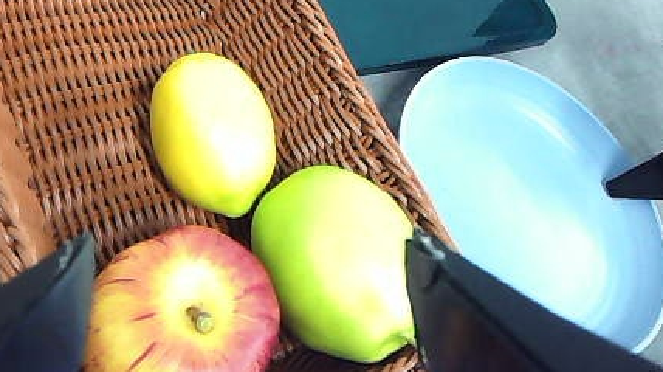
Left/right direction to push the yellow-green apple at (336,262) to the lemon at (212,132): left.
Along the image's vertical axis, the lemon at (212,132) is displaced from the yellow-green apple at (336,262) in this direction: up.
